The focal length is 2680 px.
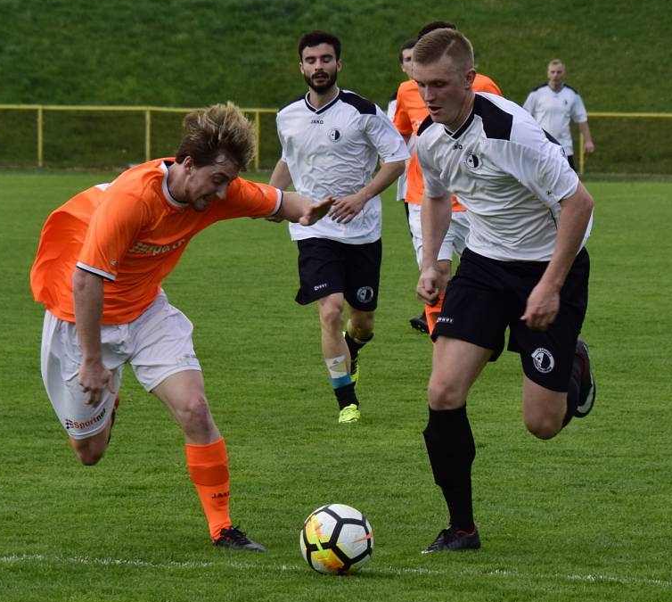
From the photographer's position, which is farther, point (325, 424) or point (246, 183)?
point (325, 424)

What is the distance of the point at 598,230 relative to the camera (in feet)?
127

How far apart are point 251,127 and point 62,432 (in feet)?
18.6

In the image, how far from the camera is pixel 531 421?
11.8 meters

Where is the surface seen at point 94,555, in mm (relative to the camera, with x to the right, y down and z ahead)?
(-978, 1030, 10880)

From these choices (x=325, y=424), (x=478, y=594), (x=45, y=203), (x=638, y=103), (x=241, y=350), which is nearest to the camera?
(x=478, y=594)

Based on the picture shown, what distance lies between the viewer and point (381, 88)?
2956 inches

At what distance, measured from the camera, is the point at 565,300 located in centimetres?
1164

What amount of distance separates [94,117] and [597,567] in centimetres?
5898

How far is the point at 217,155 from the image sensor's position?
33.6ft

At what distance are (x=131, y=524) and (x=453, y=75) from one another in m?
2.66

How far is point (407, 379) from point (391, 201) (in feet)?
102

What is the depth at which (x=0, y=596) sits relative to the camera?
383 inches

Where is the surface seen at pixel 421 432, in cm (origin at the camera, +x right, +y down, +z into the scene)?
(50, 78, 1586)

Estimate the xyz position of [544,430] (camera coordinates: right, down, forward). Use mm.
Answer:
(920, 569, 11805)

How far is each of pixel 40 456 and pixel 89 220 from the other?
3381 millimetres

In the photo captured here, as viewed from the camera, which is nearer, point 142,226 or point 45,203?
point 142,226

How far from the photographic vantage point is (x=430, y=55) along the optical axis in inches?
417

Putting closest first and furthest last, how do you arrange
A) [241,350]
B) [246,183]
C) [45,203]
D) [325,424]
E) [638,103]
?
[246,183] < [325,424] < [241,350] < [45,203] < [638,103]

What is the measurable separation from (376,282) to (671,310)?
7.75 m

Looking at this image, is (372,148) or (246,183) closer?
(246,183)

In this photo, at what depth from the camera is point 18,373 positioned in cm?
1951

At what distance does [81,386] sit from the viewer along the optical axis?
1058 centimetres
